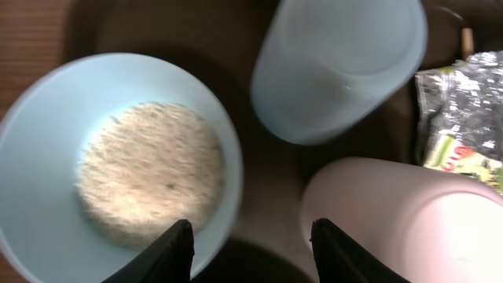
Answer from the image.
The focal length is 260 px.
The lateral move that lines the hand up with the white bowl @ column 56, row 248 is 10.1 cm left.
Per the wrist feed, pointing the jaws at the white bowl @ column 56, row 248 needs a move down.
